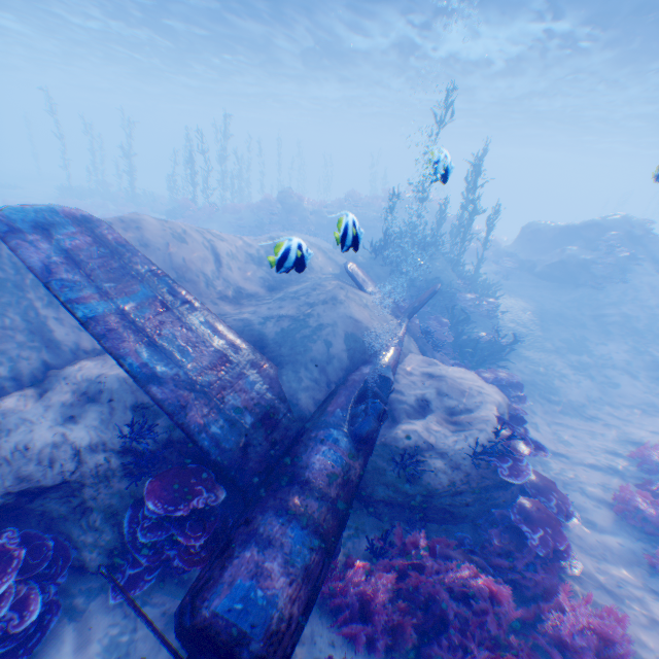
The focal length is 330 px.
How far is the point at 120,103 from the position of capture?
65.2 m

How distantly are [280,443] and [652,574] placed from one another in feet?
26.0

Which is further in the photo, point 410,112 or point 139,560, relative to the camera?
point 410,112

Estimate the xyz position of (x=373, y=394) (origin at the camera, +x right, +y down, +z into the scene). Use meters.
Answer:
(0.91, 1.36, 6.84)

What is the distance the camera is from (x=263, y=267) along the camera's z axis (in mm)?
11297

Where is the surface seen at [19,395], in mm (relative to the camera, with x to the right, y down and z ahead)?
(-5278, 1129, 5602)

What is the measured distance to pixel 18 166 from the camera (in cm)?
5650

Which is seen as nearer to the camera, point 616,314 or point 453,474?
point 453,474

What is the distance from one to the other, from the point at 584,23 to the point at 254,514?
78.9 ft

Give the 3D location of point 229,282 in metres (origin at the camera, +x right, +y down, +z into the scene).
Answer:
(-3.06, -1.43, 10.04)

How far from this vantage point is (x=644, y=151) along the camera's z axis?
1817 inches

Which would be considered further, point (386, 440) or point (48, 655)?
point (386, 440)

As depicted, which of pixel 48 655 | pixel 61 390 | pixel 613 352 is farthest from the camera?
pixel 613 352

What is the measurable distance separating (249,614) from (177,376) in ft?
11.5

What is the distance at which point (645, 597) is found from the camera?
6.16m

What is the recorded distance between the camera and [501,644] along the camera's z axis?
4.84m

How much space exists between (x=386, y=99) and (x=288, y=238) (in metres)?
38.8

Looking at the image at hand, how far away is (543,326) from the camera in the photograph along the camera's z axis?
1562 cm

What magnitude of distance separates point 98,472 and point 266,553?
301cm

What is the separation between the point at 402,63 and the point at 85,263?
2730cm

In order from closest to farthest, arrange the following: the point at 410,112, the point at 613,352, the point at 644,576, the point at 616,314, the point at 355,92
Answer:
the point at 644,576
the point at 613,352
the point at 616,314
the point at 355,92
the point at 410,112

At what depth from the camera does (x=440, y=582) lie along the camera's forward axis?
4.98 m

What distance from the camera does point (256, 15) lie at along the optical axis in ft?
62.7
